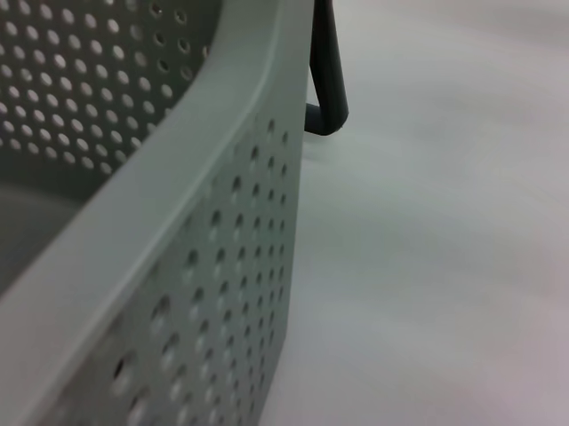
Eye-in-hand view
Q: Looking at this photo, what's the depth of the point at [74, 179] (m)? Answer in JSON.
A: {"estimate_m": 0.264}
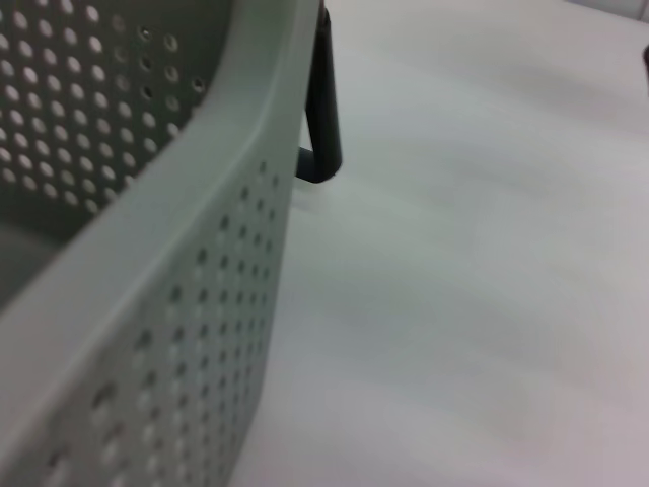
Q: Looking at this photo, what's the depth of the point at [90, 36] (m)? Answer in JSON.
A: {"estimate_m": 0.206}
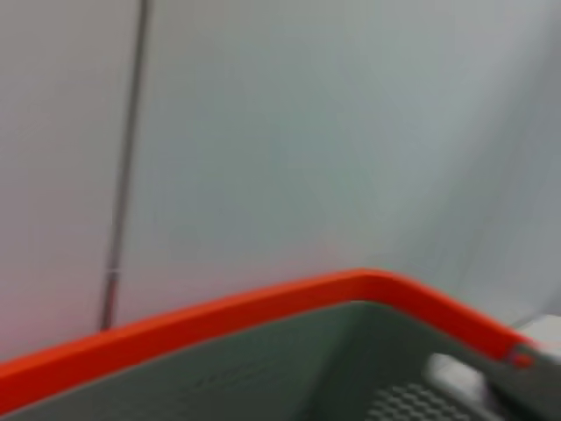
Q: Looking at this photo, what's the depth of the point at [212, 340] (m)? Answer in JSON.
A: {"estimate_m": 0.332}
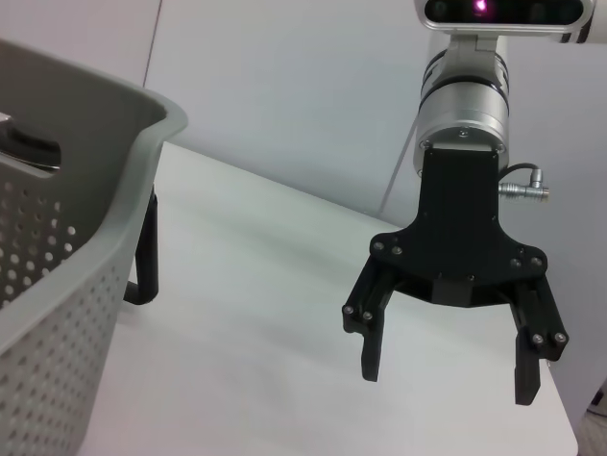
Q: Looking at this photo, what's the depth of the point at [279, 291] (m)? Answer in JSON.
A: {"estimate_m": 0.548}
